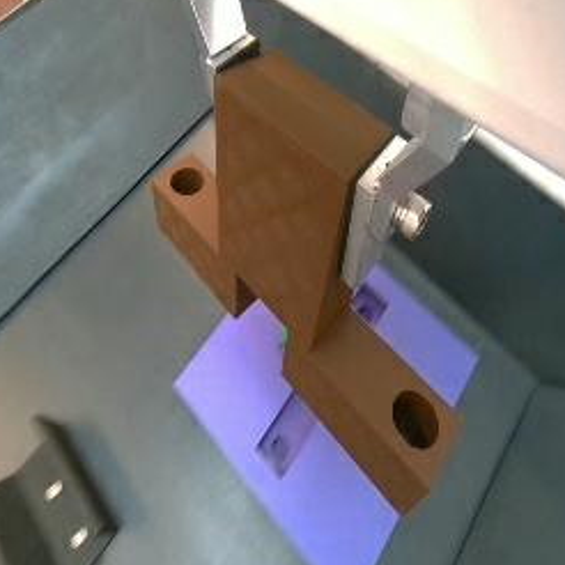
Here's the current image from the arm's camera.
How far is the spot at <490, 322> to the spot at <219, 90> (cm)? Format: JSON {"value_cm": 42.6}
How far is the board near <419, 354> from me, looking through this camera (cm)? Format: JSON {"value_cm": 38.5}
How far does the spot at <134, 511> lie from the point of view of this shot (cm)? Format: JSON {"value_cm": 38.7}
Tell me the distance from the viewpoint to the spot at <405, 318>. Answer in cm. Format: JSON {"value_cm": 39.8}
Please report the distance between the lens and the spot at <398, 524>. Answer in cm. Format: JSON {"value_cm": 38.0}
